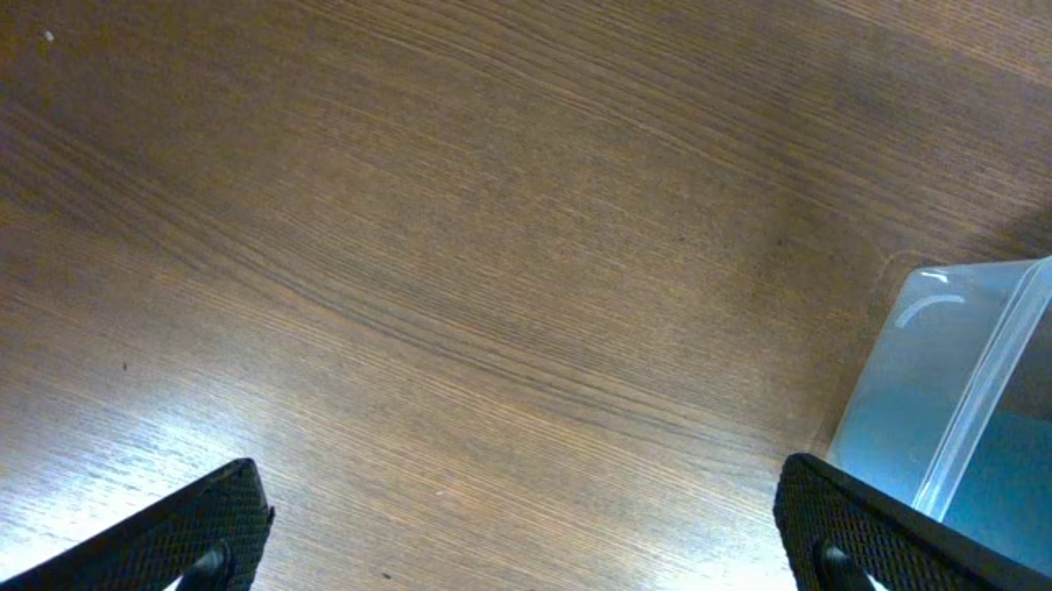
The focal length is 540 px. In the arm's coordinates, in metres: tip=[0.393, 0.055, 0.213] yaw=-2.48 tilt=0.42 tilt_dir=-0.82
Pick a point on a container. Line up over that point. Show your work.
Container: at (944, 434)
Where the gripper would land: (540, 337)
Gap right in the picture ≈ 0.161 m
Gap up in the picture ≈ -0.024 m
Picture right, in the arm's axes = (cos(yaw), sin(yaw)) = (cos(-2.48), sin(-2.48)) = (-0.789, -0.614)
Picture up, in the arm's axes = (-sin(yaw), cos(yaw)) = (0.614, -0.789)
Move = gap right * picture right + gap up * picture up = 0.161 * (-0.789, -0.614) + (-0.024) * (0.614, -0.789) = (-0.142, -0.080) m
Target = tip + move = (0.393, 0.055) + (-0.142, -0.080) = (0.251, -0.025) m
Distance to move = sqrt((-0.142)^2 + (-0.080)^2) = 0.163 m
Already lined up (within 0.02 m)? 0.163 >= 0.02, so no
